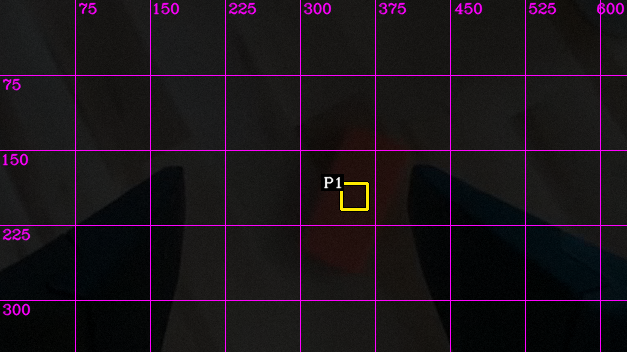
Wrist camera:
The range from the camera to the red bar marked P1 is 0.236 m.
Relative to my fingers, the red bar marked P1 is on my right.
